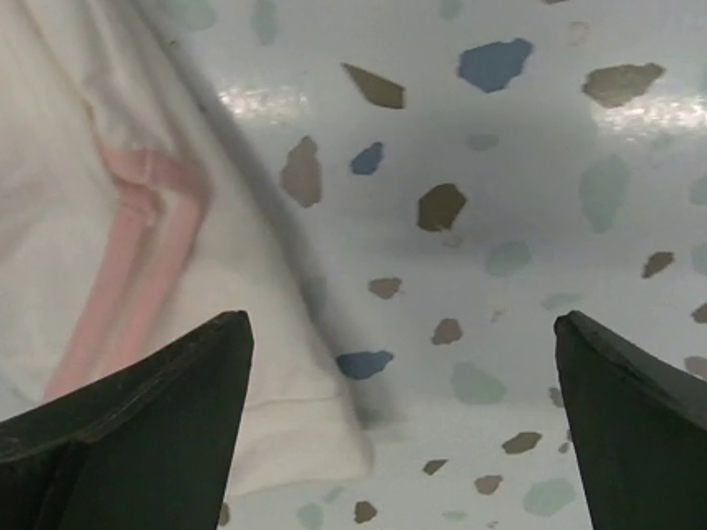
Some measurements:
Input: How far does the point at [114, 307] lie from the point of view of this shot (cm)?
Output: 20.3 centimeters.
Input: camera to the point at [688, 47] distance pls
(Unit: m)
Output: 0.150 meters.
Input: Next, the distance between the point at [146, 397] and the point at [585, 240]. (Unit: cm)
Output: 12.9 centimeters.
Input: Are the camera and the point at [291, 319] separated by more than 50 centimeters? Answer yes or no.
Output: No.
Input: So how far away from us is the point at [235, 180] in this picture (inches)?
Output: 7.1 inches.
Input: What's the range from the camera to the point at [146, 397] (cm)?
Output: 9.7 centimeters.
